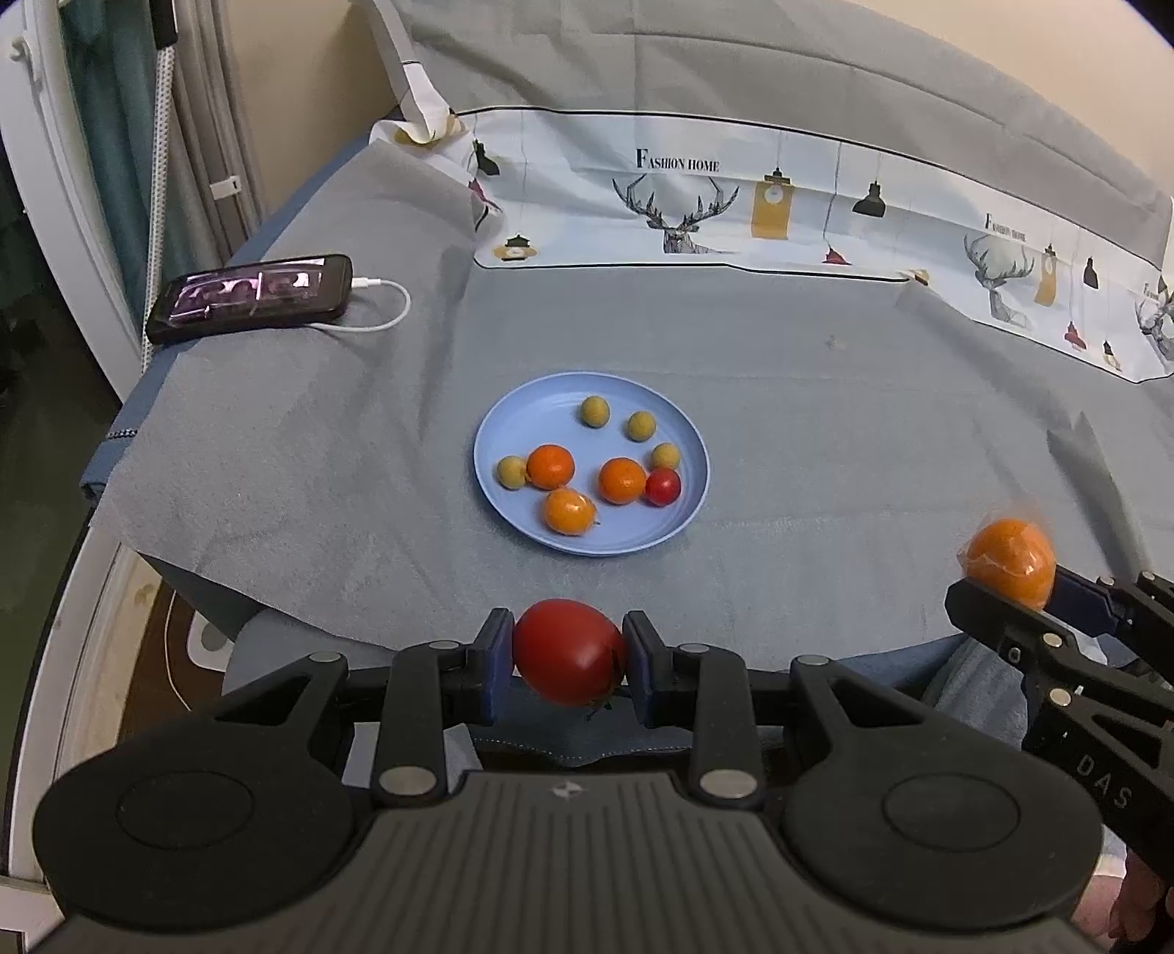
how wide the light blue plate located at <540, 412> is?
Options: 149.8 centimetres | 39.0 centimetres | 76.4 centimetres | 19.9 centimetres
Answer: 19.9 centimetres
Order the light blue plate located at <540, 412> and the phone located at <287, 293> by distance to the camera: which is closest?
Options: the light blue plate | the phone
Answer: the phone
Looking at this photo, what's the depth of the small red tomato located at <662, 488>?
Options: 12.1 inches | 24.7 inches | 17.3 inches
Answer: 17.3 inches
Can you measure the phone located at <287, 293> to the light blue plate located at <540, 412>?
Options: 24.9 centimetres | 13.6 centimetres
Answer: 24.9 centimetres
